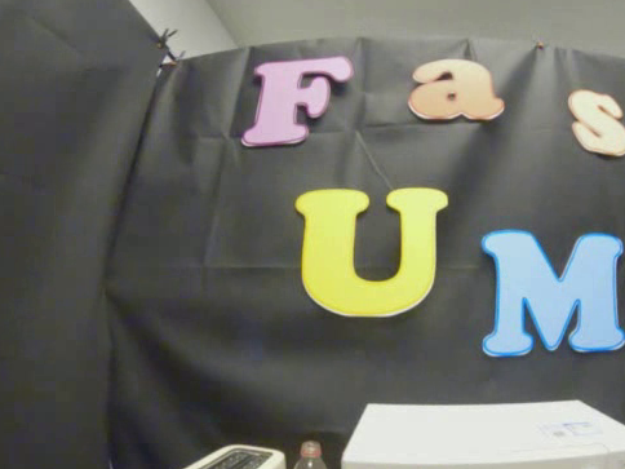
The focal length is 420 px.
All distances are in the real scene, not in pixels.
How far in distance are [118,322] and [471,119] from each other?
43.66 inches

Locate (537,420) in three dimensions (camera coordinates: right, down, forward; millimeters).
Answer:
(363, 340, 536)

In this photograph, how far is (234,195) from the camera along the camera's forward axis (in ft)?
3.440

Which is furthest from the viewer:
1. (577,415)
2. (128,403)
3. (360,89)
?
(360,89)

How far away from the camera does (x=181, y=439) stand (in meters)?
0.884

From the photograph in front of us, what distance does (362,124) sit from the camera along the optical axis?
1.074m

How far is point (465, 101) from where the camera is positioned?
104.7 centimetres

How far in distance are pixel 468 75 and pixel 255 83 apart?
63.5 cm

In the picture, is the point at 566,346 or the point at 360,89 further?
the point at 360,89

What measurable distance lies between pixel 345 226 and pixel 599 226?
2.110 ft

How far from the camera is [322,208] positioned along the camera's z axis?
98.9cm

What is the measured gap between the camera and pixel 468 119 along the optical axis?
1.028 m

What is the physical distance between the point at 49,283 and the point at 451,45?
1332 millimetres

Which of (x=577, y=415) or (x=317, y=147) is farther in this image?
(x=317, y=147)

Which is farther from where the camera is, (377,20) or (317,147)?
(377,20)

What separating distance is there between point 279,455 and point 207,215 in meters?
0.664

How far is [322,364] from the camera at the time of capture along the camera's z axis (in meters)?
0.868

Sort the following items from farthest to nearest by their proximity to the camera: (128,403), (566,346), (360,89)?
(360,89) → (128,403) → (566,346)

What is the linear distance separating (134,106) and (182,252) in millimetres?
571

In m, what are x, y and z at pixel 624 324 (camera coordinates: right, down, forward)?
(0.743, 0.223, 0.761)

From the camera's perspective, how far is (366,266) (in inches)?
36.48

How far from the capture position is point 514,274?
0.856m

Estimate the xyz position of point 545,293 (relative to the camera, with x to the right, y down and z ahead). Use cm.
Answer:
(53.2, 14.3, 83.0)
